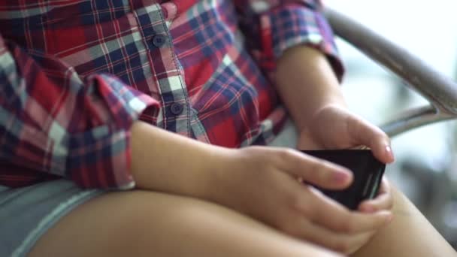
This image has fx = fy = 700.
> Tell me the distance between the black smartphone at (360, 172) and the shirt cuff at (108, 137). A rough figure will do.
10 in
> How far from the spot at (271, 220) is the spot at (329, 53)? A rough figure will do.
14 in
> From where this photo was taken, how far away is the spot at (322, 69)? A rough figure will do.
37 in
